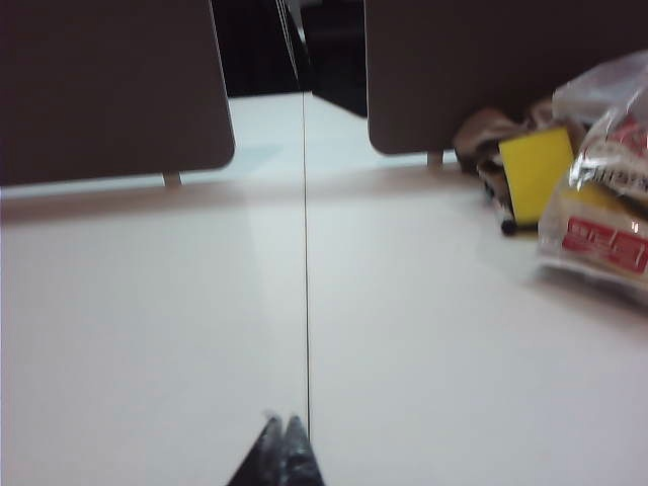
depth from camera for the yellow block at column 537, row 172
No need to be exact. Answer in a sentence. Its depth is about 485 millimetres.
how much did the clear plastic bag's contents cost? Can't tell the cost from the photo, since no price is readable.
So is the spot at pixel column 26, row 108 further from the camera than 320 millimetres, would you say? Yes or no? yes
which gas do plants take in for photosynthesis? carbon dioxide
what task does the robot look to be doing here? Hard to say from one frame, but the gripper is over a mostly empty white table with a few items at the right, so it may be about to pick something up.
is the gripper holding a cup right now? No, there's no cup in the gripper.
